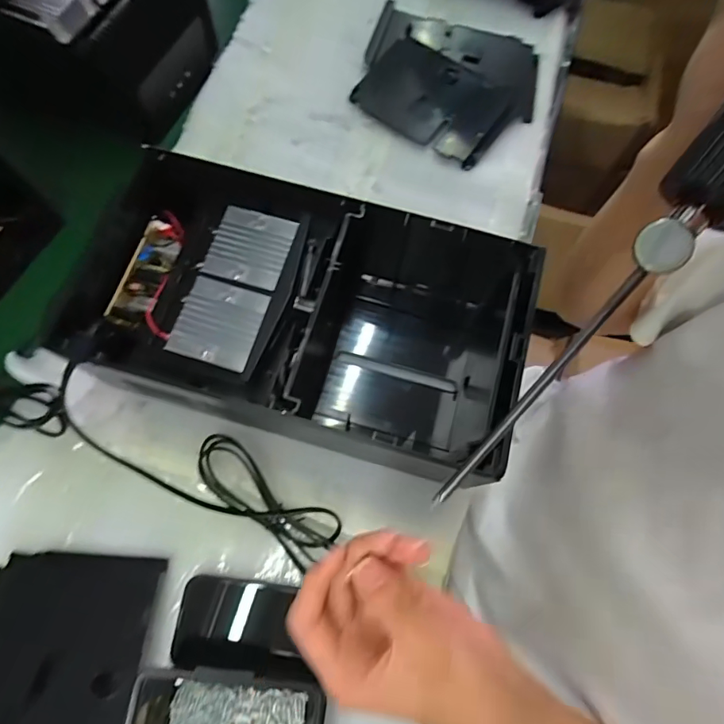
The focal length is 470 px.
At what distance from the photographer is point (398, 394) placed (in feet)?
1.582

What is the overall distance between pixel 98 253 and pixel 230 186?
0.131 metres

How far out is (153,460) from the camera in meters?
0.448

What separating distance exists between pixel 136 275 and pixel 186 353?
0.098 metres

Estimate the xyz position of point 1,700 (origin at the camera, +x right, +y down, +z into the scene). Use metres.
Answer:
(-0.272, 0.256, 0.356)

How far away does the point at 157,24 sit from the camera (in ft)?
1.921

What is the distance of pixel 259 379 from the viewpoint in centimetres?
37.7

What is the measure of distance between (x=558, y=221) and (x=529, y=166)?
2.004ft

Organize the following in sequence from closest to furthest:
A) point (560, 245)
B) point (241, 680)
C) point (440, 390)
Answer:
1. point (241, 680)
2. point (440, 390)
3. point (560, 245)

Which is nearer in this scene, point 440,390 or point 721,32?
point 721,32

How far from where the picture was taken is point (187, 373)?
14.42 inches

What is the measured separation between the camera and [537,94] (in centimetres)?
69.6

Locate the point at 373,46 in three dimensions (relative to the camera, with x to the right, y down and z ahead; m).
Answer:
(0.019, -0.519, 0.776)

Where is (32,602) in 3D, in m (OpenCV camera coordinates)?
(-0.274, 0.200, 0.393)

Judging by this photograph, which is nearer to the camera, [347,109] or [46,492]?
[46,492]

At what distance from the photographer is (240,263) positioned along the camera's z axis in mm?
393

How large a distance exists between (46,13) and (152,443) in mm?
462

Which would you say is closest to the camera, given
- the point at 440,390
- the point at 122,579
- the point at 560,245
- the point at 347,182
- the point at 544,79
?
the point at 122,579

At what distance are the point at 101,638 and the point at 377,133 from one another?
23.86 inches

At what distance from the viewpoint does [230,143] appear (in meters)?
0.587

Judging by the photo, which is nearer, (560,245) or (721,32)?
(721,32)

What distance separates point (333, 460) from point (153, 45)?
1.876 ft

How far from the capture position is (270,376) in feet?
1.253
